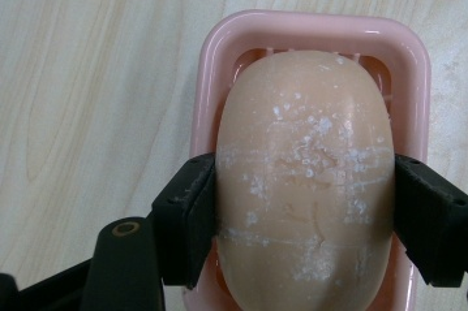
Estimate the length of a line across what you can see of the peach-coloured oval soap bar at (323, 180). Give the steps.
True span: about 5.0 cm
Edge pixels: (218, 180), (393, 180)
Span in the image = 393 - 218 = 175 px
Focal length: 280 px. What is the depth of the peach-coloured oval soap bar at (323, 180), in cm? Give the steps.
Distance from the camera = focal length * true span / span in the image = 280 * 5.0 / 175 = 8.0 cm
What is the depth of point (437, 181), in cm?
7.4
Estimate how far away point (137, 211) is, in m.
0.136
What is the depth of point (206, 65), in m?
0.107
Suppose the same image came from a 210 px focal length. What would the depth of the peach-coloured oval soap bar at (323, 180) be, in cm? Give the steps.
Distance from the camera = focal length * true span / span in the image = 210 * 5.0 / 175 = 6.0 cm
